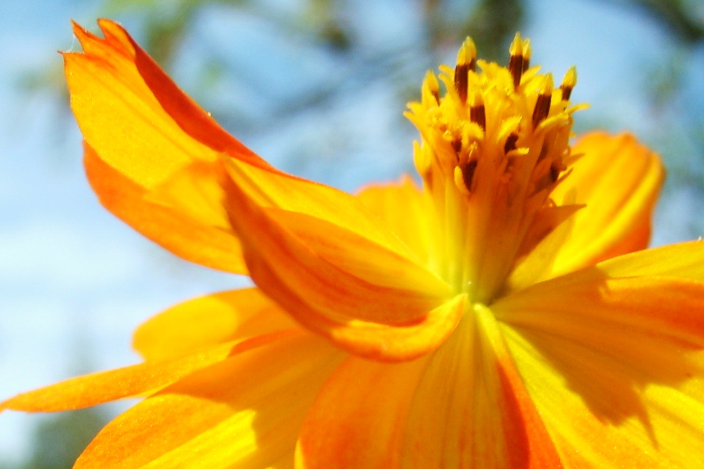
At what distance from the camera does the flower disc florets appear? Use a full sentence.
The z-distance from the camera to the flower disc florets is 6.9 cm.

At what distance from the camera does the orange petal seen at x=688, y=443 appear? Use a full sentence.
The z-distance from the camera to the orange petal seen at x=688, y=443 is 5.7 cm.

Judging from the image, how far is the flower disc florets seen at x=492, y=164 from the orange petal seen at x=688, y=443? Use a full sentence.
Going straight from the flower disc florets seen at x=492, y=164 to the orange petal seen at x=688, y=443 covers 2.1 cm.

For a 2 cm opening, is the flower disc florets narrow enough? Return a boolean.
true

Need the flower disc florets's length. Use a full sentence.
The actual length of the flower disc florets is close to 1.6 cm.

